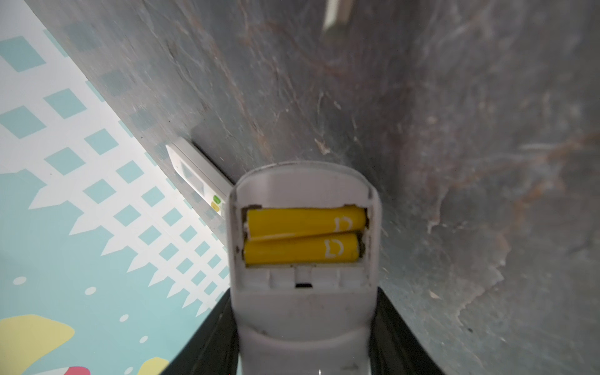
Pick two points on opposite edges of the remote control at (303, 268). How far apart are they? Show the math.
Actual size ≈ 5.5 cm
Edges: (229, 268), (377, 268)
Size in pixels = 377 − 229 = 148 px
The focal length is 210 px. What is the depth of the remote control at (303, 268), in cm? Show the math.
Distance from the camera = focal length × actual size / size in pixels = 210 × 5.5 / 148 = 7.8 cm
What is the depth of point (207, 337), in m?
0.065
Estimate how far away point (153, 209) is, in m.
0.422
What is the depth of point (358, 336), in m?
0.081
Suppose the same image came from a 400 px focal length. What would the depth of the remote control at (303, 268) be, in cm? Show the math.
Distance from the camera = focal length × actual size / size in pixels = 400 × 5.5 / 148 = 14.9 cm
